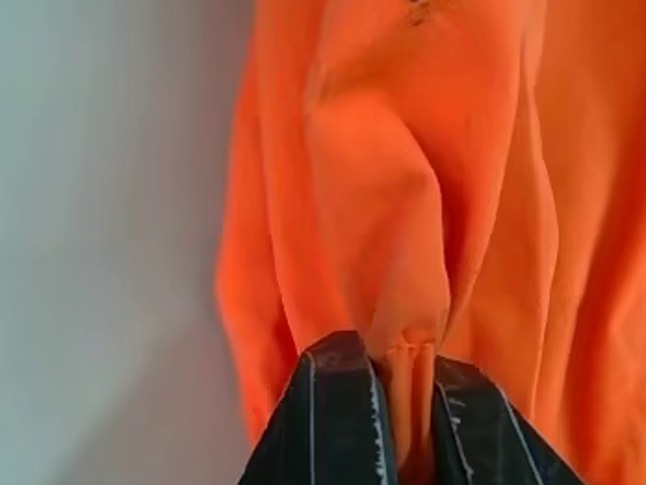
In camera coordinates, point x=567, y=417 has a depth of 0.13 m.
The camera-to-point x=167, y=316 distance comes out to 0.12 m.
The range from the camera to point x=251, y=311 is 0.12 m.
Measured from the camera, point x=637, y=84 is 0.14 m away.
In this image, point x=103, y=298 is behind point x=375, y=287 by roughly 0.03 m.
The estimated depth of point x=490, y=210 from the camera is 0.09 m.
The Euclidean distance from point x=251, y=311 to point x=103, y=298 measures 0.02 m.
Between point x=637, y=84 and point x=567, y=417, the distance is 0.06 m.
